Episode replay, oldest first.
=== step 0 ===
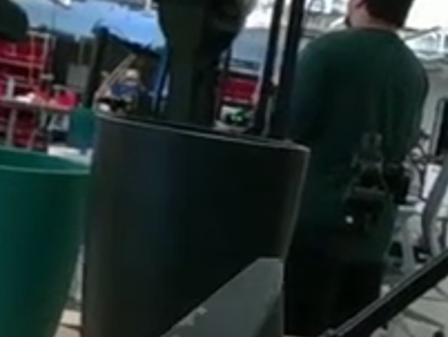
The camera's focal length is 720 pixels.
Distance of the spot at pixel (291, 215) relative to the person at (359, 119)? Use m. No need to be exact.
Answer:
around 1.8 metres
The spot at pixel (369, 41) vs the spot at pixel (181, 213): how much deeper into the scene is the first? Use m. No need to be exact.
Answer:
around 1.8 metres
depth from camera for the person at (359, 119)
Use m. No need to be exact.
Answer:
around 2.0 metres
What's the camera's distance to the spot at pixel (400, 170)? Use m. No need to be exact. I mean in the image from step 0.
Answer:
around 1.9 metres
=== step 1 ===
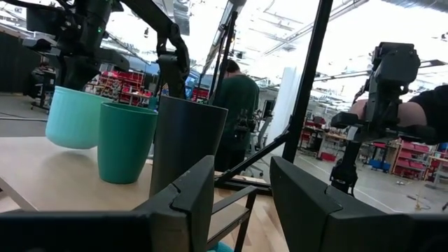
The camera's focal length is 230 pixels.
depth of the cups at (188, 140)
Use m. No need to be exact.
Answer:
around 0.2 metres
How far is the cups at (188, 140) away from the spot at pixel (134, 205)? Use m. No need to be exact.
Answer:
around 0.1 metres
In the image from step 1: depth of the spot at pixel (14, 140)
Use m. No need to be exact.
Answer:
around 0.4 metres
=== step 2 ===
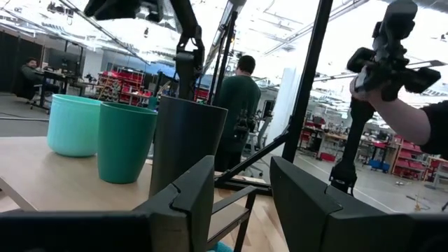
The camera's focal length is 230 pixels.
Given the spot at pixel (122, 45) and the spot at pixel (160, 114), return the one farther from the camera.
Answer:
the spot at pixel (122, 45)
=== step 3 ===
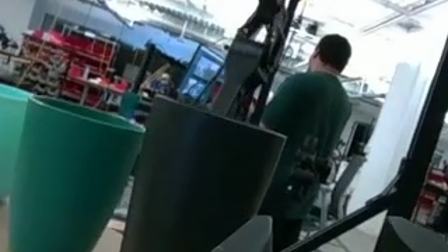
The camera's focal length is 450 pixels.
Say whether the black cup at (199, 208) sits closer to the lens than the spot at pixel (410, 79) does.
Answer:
yes
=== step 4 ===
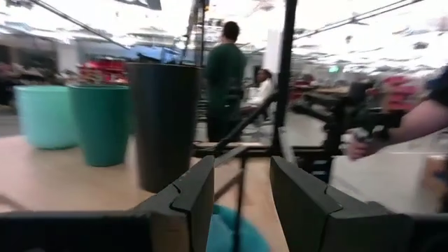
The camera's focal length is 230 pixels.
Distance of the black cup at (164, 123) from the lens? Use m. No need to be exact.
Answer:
around 0.2 metres
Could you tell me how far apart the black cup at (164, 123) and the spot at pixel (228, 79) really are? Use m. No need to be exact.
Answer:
around 1.8 metres
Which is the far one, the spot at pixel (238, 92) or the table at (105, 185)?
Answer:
the spot at pixel (238, 92)
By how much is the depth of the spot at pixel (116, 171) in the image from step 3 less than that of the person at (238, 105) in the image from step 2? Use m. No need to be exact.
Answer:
1.7 metres
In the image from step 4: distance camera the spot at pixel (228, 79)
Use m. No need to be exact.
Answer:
around 1.9 metres
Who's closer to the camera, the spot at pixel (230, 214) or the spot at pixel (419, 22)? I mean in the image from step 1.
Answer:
the spot at pixel (230, 214)
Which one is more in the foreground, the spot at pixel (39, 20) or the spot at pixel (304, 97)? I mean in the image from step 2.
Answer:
the spot at pixel (304, 97)
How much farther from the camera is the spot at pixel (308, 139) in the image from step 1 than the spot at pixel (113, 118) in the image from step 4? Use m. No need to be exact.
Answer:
5.5 metres
